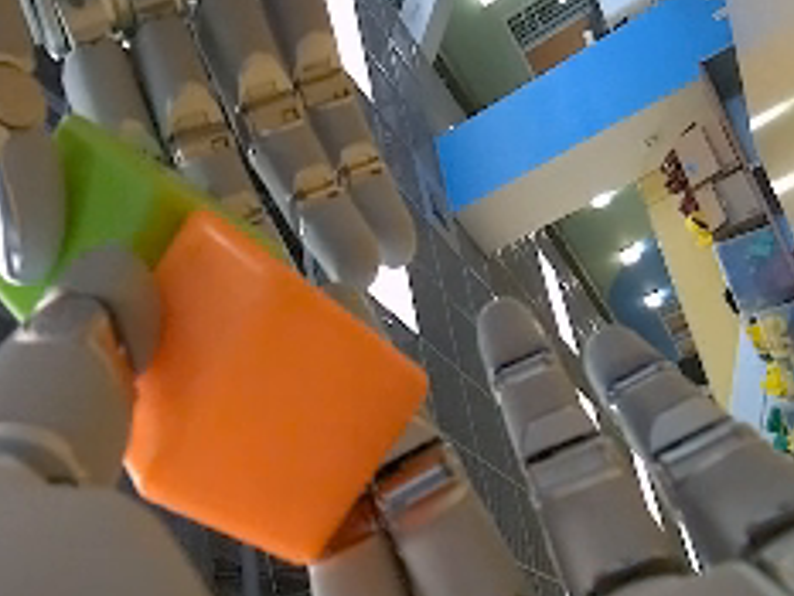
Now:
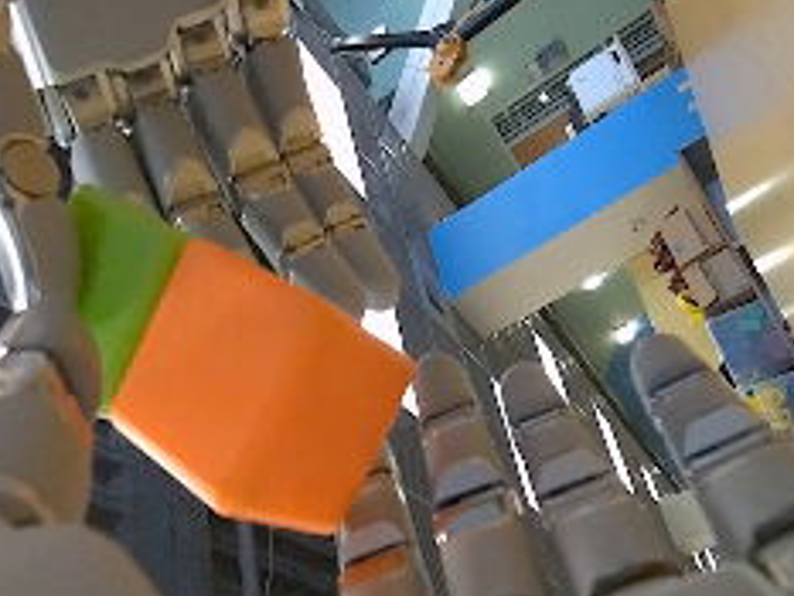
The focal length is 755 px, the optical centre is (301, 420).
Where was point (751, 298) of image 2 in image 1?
[762, 222]
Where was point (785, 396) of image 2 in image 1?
[787, 325]
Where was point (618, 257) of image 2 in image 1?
[629, 174]
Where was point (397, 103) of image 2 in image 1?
[409, 0]
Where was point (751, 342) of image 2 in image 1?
[758, 268]
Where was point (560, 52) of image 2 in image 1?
out of view
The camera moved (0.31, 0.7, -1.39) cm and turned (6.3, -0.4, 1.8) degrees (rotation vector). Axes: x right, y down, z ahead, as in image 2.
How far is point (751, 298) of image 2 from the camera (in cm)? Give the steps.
Match in image 1: (762, 222)
Lens distortion: small, but non-square pixels can throw off triangulation
Depth ≈ 502.6 cm
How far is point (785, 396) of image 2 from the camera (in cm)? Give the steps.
Match in image 1: (787, 325)
Lens distortion: small
Corrected for the turn = (787, 325) rotated by (-6.3, 0.4, -1.8) degrees = (788, 393)
Shift in x = 788 − 785 = 3 px, too small to triangulate
Depth ≈ 453.1 cm
